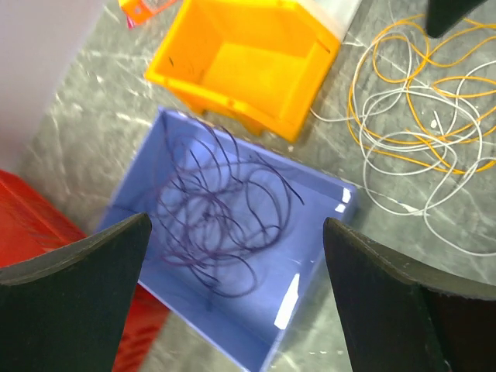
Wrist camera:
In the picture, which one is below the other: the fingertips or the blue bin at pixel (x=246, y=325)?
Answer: In the picture, the blue bin at pixel (x=246, y=325) is below the fingertips.
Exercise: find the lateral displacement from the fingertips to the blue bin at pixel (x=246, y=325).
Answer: 0.6 cm right, more or less.
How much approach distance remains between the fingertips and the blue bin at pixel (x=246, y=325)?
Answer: 0.6 cm forward.
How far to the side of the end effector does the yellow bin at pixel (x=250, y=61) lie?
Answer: 0.7 cm right.
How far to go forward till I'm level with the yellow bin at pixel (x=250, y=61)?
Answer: It's 29.1 cm.
